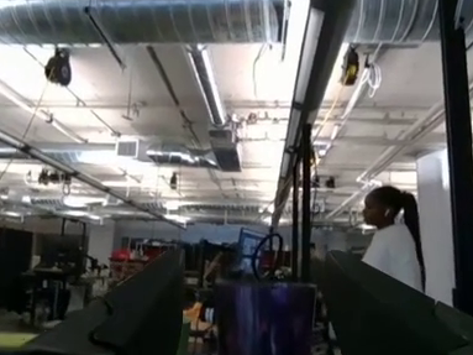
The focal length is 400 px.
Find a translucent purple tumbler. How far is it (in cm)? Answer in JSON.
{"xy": [264, 309], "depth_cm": 31.5}
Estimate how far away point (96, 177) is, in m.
5.88
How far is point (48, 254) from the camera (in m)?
5.35
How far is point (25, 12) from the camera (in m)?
2.77
